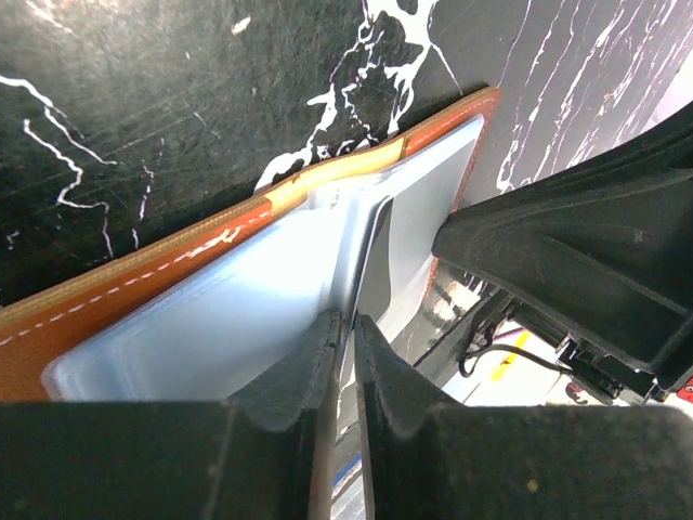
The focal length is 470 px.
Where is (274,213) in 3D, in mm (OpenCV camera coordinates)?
(-15, -10, 100)

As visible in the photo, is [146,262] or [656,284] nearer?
[146,262]

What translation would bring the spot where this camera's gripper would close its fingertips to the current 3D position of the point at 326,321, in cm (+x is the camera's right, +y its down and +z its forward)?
(-0.5, -0.2, -1.9)

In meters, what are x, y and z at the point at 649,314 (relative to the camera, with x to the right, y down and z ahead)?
(0.094, 0.017, 0.143)

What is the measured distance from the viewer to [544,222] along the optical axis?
150mm

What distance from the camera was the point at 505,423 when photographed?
0.107 ft

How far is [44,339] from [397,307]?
129mm

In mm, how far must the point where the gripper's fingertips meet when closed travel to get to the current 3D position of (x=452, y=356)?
287

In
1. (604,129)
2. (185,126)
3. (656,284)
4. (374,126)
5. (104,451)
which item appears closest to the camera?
(104,451)

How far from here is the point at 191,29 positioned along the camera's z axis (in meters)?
0.067

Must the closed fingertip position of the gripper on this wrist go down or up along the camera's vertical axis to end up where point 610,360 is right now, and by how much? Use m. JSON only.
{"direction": "down", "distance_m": 0.066}

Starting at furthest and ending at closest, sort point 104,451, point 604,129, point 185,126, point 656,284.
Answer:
point 604,129
point 656,284
point 185,126
point 104,451

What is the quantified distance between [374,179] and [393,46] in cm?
3.2

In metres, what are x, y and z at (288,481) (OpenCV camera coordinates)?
(-0.007, 0.026, 0.054)

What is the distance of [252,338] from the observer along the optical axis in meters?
0.113

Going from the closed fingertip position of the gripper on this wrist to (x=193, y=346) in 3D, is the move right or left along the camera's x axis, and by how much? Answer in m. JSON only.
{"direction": "left", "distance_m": 0.032}

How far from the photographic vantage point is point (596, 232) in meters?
0.143

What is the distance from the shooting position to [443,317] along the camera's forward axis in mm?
299

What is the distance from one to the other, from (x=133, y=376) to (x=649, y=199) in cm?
14.0

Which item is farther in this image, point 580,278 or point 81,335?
point 580,278

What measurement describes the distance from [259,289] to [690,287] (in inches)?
4.84

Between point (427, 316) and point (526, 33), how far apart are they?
0.504ft

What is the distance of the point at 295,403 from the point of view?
0.252ft

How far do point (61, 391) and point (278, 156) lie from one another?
0.057 m

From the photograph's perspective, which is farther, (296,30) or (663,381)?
(663,381)

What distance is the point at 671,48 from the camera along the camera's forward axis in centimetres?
37.2

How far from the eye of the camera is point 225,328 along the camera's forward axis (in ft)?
0.337
